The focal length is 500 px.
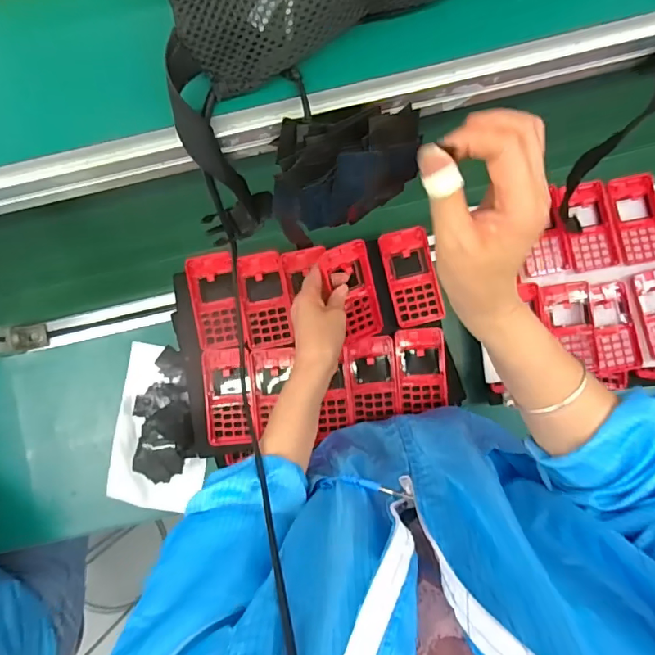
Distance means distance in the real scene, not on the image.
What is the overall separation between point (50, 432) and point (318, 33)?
76.6 cm

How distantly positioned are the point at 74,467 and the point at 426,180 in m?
0.777

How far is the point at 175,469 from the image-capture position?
696mm

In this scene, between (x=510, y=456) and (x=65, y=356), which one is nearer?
(x=510, y=456)

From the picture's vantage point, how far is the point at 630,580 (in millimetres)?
305

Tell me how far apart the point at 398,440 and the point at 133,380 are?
455mm

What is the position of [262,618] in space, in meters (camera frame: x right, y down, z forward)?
(-0.040, 0.178, 0.303)

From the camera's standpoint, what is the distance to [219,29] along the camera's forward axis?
10.19 inches

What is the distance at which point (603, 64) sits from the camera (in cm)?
34.4

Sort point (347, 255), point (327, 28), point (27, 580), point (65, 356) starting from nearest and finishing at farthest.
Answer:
1. point (327, 28)
2. point (347, 255)
3. point (65, 356)
4. point (27, 580)

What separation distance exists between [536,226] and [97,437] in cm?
77.1

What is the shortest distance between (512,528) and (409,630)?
4.12 inches

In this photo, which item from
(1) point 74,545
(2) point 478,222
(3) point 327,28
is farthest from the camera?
(1) point 74,545

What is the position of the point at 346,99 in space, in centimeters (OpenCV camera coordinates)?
(1.2, -14.0, 30.6)

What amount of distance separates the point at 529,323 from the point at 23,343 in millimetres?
762

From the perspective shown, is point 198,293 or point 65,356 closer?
point 198,293

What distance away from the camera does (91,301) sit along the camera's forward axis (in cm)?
81.0

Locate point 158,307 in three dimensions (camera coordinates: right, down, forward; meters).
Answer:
(-0.294, -0.035, 0.863)

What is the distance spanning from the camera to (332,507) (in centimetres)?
42.9

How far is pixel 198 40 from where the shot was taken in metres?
0.262

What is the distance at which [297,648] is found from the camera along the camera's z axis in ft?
0.919

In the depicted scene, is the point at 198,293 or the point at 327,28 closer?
the point at 327,28

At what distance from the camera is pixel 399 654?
24.8cm
